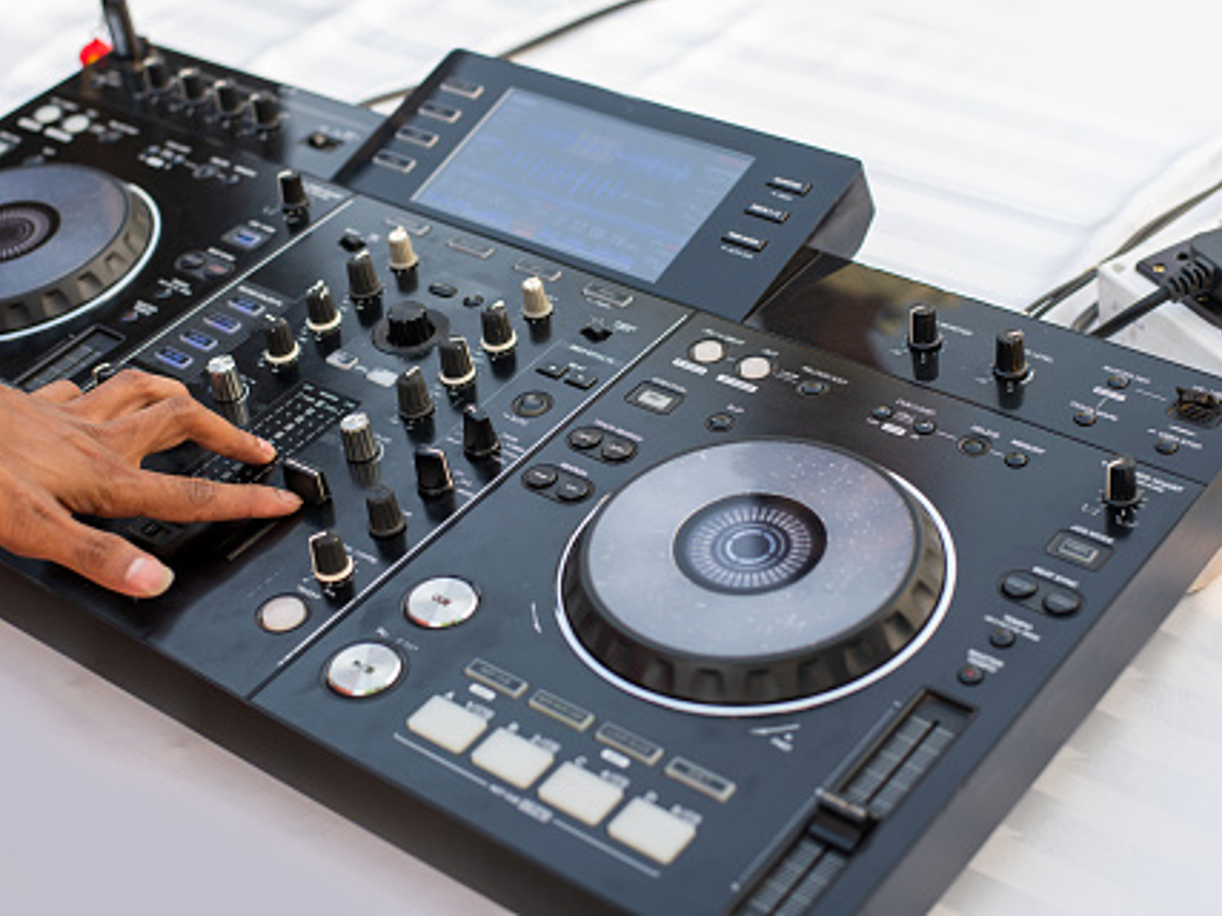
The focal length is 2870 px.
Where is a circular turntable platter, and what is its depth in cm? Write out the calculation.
Location: (756, 576)
Edges: (562, 596), (948, 556)
Size in the image = sqrt((948 - 562)^2 + (596 - 556)^2) = 388 px
Actual size ≈ 15.2 cm
Distance = focal length * actual size / size in the image = 2870 * 15.2 / 388 = 112.4 cm
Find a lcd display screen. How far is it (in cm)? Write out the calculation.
Location: (585, 184)
Edges: (442, 167), (719, 201)
Size in the image = sqrt((719 - 442)^2 + (201 - 167)^2) = 279 px
Actual size ≈ 13.4 cm
Distance = focal length * actual size / size in the image = 2870 * 13.4 / 279 = 137.8 cm
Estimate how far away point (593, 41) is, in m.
1.708
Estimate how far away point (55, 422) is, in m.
1.234
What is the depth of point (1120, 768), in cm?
117.3
